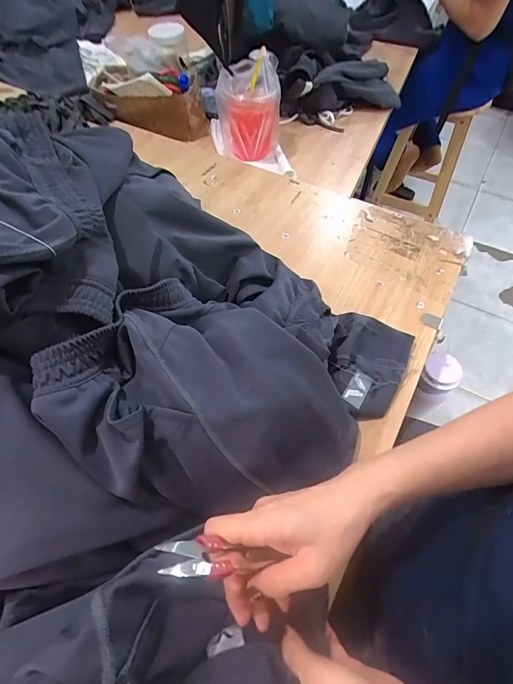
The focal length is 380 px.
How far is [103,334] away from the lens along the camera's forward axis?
320 millimetres

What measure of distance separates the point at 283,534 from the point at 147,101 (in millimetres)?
884

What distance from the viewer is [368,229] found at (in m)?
0.641

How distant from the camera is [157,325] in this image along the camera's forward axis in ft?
1.147

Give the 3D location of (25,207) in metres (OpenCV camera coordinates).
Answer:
(-0.188, -0.110, 0.308)

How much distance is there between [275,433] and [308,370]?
7.6 cm

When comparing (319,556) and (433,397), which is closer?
(319,556)

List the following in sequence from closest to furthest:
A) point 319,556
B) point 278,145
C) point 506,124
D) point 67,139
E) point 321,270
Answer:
point 319,556 → point 67,139 → point 321,270 → point 278,145 → point 506,124

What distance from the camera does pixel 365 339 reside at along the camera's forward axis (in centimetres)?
51.7

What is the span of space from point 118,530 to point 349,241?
0.536 metres

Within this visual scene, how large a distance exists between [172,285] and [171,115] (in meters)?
0.626

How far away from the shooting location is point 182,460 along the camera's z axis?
307 mm

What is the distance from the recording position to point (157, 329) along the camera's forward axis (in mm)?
346

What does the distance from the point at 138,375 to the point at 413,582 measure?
0.304m

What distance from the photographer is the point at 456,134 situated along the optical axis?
1231 millimetres

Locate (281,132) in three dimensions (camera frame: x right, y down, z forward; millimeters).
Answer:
(58, -476, 863)

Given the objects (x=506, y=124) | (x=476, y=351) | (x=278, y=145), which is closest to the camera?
(x=278, y=145)

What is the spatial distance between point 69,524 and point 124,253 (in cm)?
25.2

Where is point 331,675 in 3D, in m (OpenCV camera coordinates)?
(0.051, 0.227, 0.257)

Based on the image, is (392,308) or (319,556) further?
(392,308)

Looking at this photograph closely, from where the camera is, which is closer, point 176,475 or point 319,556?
point 319,556

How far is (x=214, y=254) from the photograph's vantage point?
467mm

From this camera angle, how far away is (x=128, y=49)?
0.792 m
